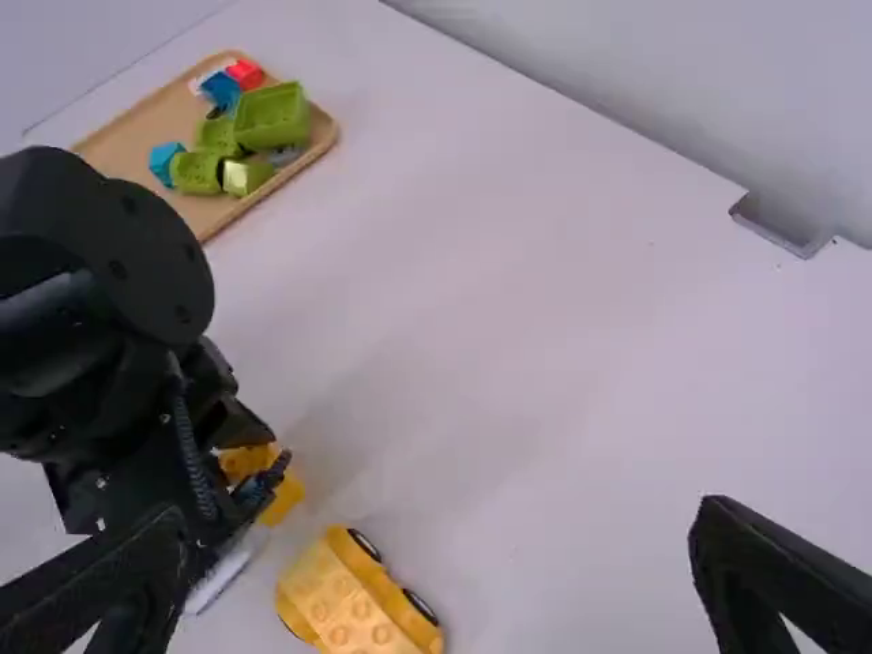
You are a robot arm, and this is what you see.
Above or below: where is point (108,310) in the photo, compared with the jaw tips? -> Above.
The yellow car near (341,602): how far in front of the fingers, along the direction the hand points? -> 4.7 in.
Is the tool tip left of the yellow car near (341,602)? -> No.
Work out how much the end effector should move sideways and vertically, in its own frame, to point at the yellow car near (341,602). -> 2.1 in to the left, 7.0 in down.
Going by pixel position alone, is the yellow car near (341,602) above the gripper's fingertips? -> No.
